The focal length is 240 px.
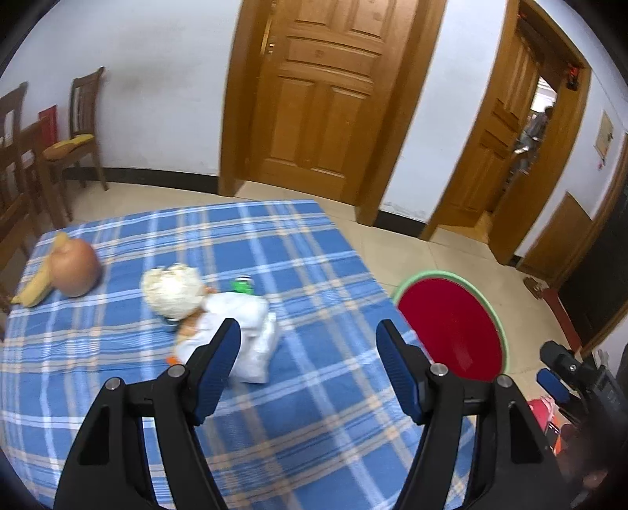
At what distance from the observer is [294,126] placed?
131.0 cm

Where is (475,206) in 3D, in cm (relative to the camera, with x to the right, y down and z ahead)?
(143.4, -46.2, 171.7)

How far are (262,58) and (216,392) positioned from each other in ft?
5.114

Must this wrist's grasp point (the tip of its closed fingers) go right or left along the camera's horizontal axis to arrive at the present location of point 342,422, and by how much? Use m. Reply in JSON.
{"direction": "right", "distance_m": 0.029}

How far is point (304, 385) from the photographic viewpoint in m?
0.204

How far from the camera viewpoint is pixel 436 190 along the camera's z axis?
1264 millimetres

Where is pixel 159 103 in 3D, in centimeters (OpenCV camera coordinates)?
(-88.3, -90.9, 97.2)

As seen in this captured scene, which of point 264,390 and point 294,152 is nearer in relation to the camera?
point 264,390

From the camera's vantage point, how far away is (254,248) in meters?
0.325

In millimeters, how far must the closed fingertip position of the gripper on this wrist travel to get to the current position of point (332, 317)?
143

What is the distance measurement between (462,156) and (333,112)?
2.610 feet

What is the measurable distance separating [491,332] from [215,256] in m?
0.477

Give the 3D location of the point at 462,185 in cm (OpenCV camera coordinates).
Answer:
(115.9, -56.9, 151.8)

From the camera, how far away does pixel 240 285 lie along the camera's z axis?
0.821ft

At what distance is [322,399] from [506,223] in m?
2.209

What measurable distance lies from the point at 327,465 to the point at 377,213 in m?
1.397

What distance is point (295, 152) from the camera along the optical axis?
4.683 feet

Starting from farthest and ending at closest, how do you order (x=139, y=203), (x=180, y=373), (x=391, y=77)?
(x=139, y=203) → (x=391, y=77) → (x=180, y=373)

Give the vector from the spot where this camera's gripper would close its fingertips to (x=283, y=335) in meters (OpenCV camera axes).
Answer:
(-0.028, 0.043, 0.108)

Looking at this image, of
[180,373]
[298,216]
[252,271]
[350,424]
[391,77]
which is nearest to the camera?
[180,373]

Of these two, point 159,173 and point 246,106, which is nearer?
point 246,106

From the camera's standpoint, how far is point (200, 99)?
38.94 inches

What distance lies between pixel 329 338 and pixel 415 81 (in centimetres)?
124.0

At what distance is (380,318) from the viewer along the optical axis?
0.281 meters

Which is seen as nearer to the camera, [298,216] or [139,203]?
[298,216]

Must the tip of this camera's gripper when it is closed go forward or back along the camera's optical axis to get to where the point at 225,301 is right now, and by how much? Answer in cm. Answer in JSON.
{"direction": "forward", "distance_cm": 5.6}

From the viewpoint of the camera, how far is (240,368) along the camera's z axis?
17.6cm
